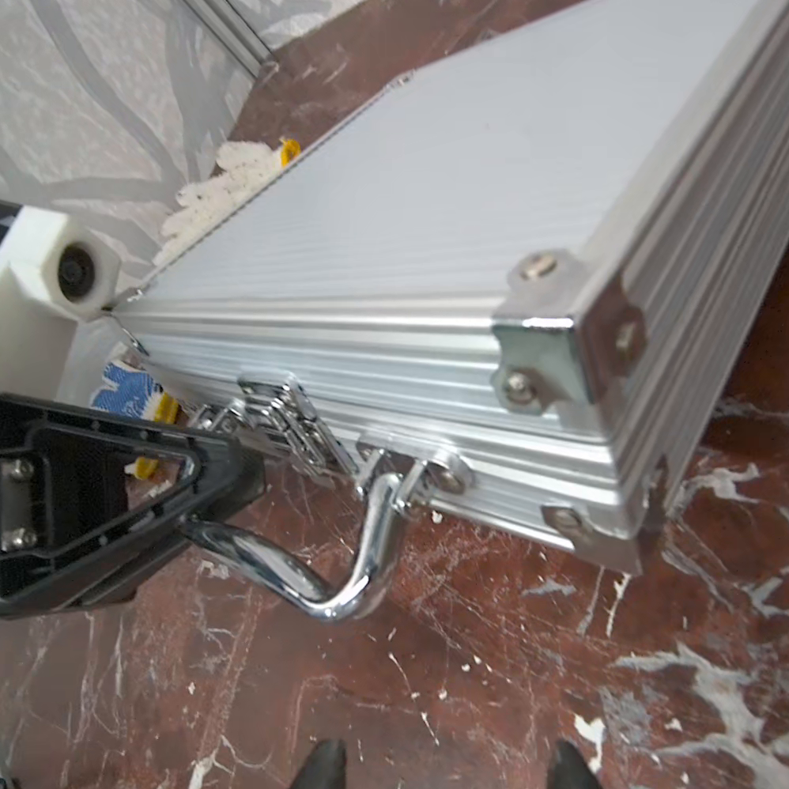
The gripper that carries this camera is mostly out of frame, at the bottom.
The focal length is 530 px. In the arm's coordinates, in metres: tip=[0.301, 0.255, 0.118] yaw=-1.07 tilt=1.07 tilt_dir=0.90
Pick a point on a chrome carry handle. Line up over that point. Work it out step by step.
Chrome carry handle: at (394, 486)
Going straight down, the gripper lands at: (633, 760)
Offset right in the image ≈ -0.015 m
Offset up in the image ≈ 0.055 m
Image right, in the arm's axes = (cos(yaw), sin(yaw)) = (cos(-1.07), sin(-1.07)) = (0.480, -0.877)
Image up, in the arm's axes = (-sin(yaw), cos(yaw)) = (0.877, 0.480)
Move = offset right × image right + offset up × image up = -0.015 × (0.480, -0.877) + 0.055 × (0.877, 0.480) = (0.041, 0.040) m
New position = tip + move = (0.301, 0.255) + (0.041, 0.040) = (0.342, 0.295) m
Distance to move = √(0.041² + 0.040²) = 0.057 m
Lined up before moving (within 0.02 m)? 0.057 ≥ 0.02, so no
